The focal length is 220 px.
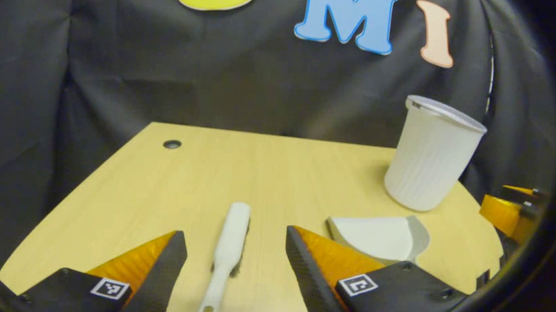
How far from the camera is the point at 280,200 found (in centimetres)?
40.1

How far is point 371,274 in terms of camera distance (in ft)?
0.25

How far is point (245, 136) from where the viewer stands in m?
0.63

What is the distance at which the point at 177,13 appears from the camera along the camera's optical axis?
1.258ft

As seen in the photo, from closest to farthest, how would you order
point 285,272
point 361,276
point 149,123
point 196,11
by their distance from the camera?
1. point 361,276
2. point 285,272
3. point 196,11
4. point 149,123

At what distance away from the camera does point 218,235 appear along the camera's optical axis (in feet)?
1.00

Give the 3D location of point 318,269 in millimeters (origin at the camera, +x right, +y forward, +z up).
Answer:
(22, 90, -61)

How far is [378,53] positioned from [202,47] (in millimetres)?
478

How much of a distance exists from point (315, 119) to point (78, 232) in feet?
2.08

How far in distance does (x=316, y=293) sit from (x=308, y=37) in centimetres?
55.6

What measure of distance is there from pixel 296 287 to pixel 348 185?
29.3 cm

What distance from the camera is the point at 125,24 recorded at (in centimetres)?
36.7

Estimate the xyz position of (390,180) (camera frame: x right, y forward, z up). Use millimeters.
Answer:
(258, 445, -67)

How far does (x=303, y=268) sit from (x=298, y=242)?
2.1 centimetres

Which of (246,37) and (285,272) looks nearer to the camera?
(285,272)

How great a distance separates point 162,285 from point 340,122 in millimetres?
621

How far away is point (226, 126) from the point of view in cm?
60.8

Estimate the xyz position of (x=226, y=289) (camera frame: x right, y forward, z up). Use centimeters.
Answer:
(-5.2, 22.1, -19.4)

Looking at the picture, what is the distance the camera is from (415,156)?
372 mm

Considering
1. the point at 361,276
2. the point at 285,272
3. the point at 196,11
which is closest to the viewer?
the point at 361,276

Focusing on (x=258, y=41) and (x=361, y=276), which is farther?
(x=258, y=41)

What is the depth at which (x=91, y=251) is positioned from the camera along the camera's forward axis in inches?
7.93

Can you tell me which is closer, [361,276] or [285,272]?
[361,276]
